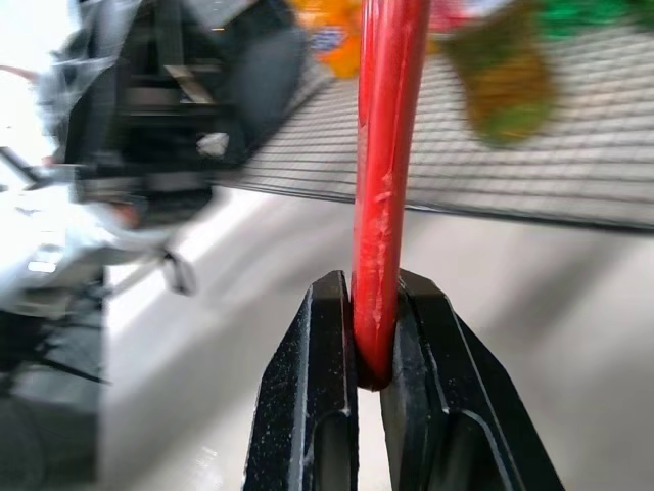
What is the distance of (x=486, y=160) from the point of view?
0.831ft

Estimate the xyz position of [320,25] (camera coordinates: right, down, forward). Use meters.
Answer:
(-0.005, -0.237, 0.431)

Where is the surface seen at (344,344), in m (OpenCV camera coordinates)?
(0.003, 0.017, 0.067)

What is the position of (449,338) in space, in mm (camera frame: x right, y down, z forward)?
(21, 16, 68)

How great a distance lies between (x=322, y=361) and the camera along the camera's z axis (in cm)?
6.3

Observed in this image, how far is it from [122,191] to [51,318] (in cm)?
15.9

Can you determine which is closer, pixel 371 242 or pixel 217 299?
pixel 371 242

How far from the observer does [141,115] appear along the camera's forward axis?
0.143m

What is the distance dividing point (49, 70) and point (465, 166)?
22.7 centimetres

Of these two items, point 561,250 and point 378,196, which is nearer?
point 378,196

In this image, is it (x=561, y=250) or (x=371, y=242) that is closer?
(x=371, y=242)

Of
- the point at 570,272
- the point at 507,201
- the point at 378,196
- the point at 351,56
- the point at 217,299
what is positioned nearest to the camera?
the point at 378,196

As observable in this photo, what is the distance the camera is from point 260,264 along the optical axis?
12.82 inches

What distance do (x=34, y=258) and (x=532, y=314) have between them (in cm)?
26.1

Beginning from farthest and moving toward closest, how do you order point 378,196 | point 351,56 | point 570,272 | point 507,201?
1. point 351,56
2. point 507,201
3. point 570,272
4. point 378,196

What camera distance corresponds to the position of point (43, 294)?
237 mm

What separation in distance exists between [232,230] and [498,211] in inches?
10.22

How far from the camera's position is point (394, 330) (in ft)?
0.233

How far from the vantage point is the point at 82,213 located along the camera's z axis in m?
0.221

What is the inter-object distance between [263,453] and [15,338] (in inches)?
10.27

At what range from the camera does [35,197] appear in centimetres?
22.8

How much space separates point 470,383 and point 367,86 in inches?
1.90

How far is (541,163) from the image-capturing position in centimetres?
22.6
